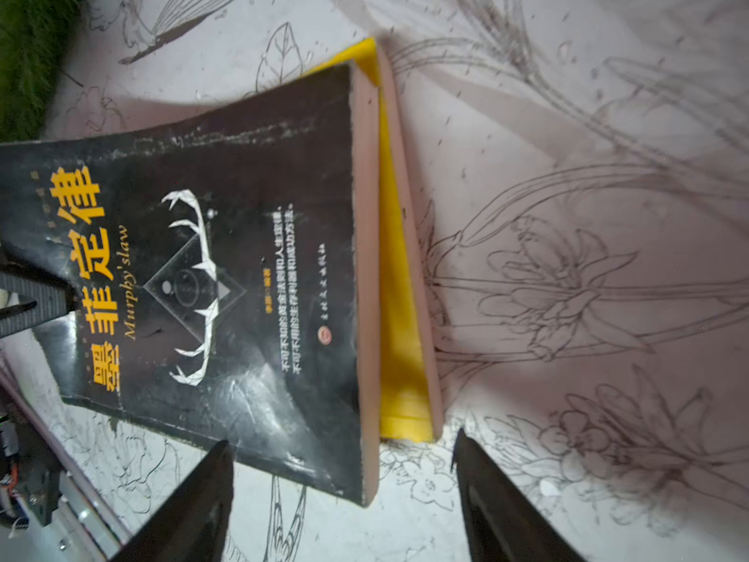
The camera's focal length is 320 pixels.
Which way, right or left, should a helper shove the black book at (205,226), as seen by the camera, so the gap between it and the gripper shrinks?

right

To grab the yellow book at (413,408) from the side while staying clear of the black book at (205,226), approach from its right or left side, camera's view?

right

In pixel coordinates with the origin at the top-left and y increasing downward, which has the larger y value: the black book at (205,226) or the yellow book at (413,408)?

the yellow book

